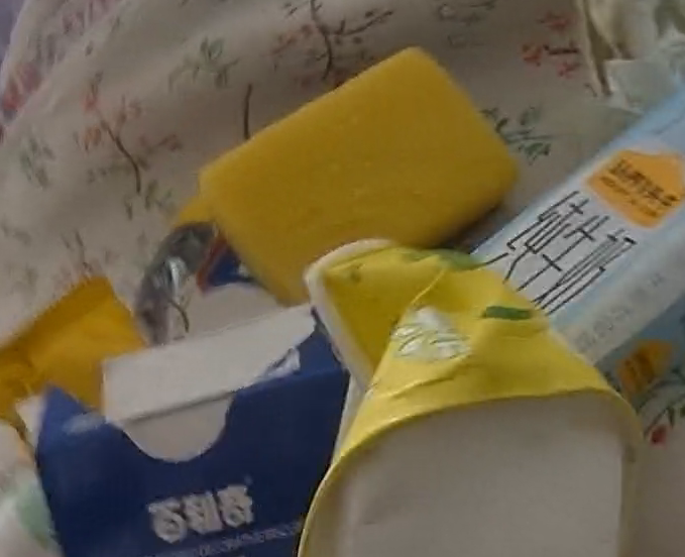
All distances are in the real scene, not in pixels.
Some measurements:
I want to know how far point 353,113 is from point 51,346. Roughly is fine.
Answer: Best guess: 13 cm.
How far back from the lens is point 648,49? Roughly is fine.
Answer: Depth: 20 cm.
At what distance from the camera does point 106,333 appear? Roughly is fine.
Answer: Approximately 21 cm.
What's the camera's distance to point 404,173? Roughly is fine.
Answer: Around 21 cm.
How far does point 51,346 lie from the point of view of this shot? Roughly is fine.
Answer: 20 cm.
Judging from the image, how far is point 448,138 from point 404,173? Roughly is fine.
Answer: Close to 2 cm.
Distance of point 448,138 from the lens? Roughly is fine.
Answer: Roughly 21 cm from the viewpoint.
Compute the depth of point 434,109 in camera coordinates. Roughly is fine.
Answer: About 22 cm.
